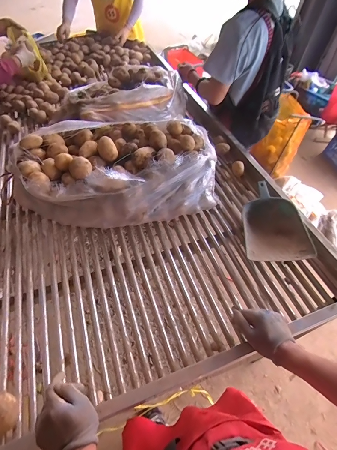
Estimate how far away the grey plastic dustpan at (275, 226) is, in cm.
78.5
